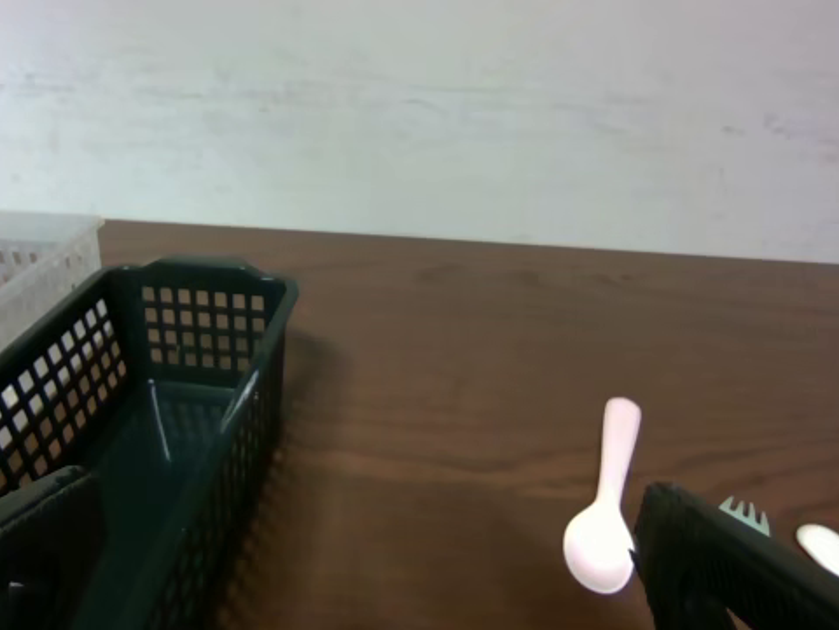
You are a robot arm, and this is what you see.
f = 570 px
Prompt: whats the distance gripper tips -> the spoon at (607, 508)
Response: 25.8 cm.

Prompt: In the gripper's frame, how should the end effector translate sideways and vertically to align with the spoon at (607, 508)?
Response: Right 13.0 cm and down 15.2 cm.

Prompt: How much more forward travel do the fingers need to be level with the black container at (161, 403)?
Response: 23.9 cm.

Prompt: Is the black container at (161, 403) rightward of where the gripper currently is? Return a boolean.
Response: False

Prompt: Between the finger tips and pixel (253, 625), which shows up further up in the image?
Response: The finger tips.

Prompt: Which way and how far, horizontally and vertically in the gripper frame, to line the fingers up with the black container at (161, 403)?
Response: Left 13.5 cm and down 13.6 cm.

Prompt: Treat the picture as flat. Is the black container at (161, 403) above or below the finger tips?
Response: Above.

